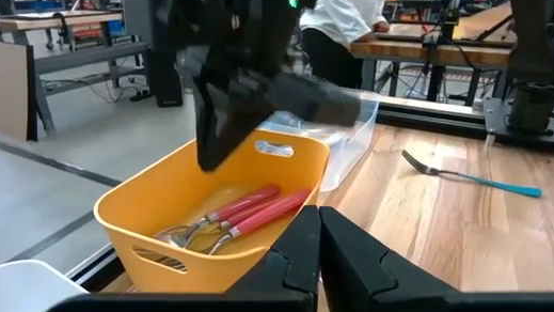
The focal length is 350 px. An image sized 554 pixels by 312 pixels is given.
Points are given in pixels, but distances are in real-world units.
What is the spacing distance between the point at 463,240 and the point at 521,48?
0.305 metres

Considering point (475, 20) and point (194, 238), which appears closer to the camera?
point (194, 238)

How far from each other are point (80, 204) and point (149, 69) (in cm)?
184.1

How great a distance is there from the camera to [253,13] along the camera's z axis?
206 mm

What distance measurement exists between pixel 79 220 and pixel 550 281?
2.010 m

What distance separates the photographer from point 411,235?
351 mm

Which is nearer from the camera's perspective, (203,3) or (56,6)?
(203,3)

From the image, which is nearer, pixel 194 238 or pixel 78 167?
pixel 194 238

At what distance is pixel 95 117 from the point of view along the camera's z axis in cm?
325.6

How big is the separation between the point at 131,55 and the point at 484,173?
380.3 centimetres

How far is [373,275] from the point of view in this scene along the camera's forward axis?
6.2 centimetres

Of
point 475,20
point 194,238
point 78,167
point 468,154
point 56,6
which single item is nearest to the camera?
point 194,238

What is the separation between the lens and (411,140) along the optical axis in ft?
1.865

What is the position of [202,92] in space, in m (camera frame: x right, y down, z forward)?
(-0.052, -0.044, 0.243)

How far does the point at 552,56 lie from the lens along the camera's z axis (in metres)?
0.446

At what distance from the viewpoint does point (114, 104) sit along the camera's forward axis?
11.724ft

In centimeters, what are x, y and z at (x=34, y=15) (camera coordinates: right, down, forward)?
(-200.8, -116.3, 293.2)

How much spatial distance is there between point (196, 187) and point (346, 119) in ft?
0.757

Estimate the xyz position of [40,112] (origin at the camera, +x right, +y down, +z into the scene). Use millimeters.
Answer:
(-1934, -352, 2877)

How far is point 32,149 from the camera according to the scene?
2.644 meters

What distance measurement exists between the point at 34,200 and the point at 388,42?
6.868 ft

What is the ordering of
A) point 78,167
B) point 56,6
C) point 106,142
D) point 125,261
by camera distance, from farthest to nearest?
1. point 56,6
2. point 106,142
3. point 78,167
4. point 125,261

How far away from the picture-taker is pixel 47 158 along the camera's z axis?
2491 millimetres
